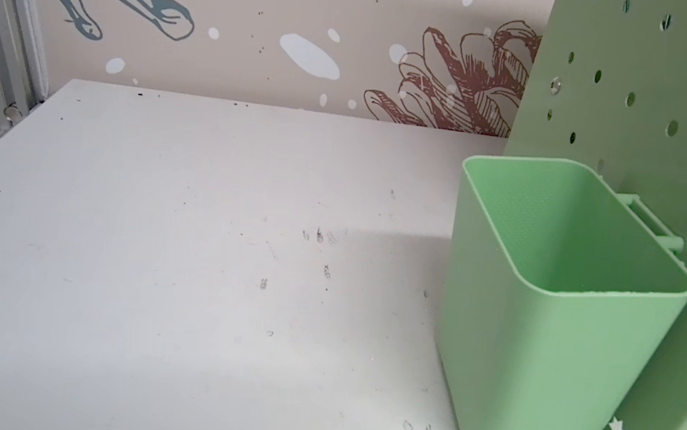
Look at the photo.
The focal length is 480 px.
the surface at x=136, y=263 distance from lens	11.3 in
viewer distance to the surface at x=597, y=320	5.6 in
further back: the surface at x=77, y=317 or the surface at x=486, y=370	the surface at x=77, y=317
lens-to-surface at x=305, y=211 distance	14.1 in
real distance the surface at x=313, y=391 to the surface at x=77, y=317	4.8 in
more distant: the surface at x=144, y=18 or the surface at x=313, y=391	the surface at x=144, y=18
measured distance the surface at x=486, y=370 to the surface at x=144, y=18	17.8 in
